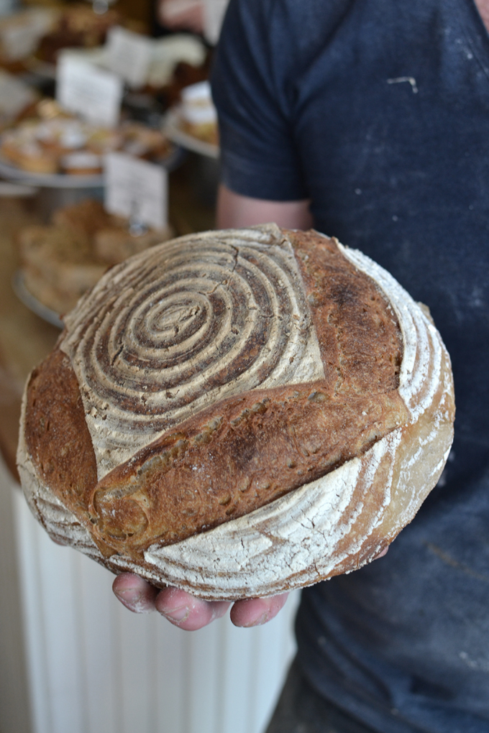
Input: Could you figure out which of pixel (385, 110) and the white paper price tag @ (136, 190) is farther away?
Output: the white paper price tag @ (136, 190)
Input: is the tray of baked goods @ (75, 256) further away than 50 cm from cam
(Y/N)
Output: Y
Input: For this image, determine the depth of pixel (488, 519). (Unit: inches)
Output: around 27.1 in
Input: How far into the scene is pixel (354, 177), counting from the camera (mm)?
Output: around 673 mm
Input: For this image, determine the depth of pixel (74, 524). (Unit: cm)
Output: around 58.2 cm
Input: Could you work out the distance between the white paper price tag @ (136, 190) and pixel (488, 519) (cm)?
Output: around 63.5 cm
